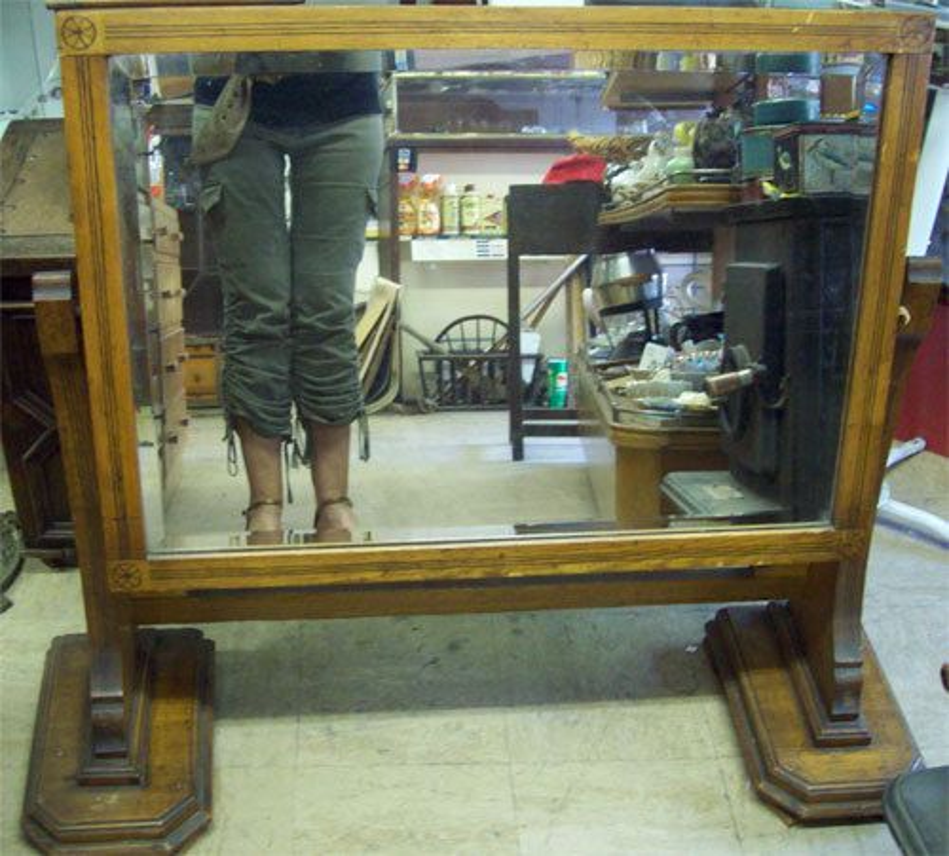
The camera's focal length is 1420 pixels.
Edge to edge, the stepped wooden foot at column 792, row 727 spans 0.21 metres.
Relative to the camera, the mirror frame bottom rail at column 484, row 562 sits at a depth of 1.68 metres.
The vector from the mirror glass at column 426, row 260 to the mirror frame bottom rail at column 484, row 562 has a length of 0.44 metres.
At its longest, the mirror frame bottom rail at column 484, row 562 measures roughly 0.89 metres.
